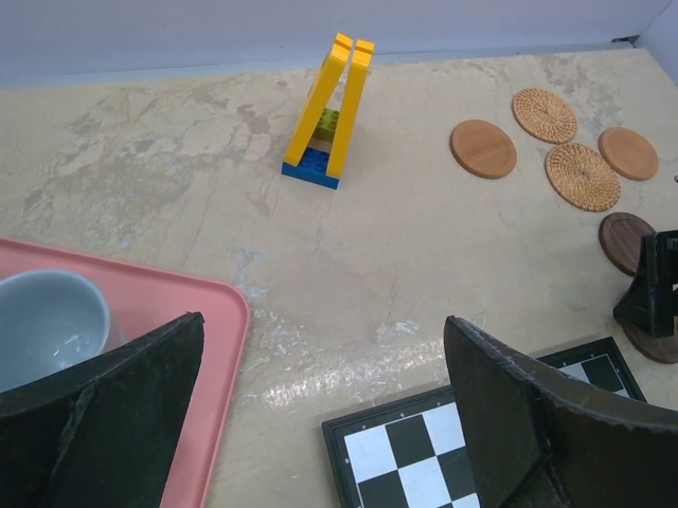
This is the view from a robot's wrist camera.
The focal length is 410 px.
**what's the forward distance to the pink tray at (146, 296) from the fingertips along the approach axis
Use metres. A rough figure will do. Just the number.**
0.14

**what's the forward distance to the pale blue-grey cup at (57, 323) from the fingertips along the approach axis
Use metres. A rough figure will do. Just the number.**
0.09

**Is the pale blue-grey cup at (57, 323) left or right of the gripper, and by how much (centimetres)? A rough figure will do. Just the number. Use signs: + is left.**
21

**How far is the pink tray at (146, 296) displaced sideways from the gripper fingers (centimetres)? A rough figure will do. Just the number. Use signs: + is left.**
17

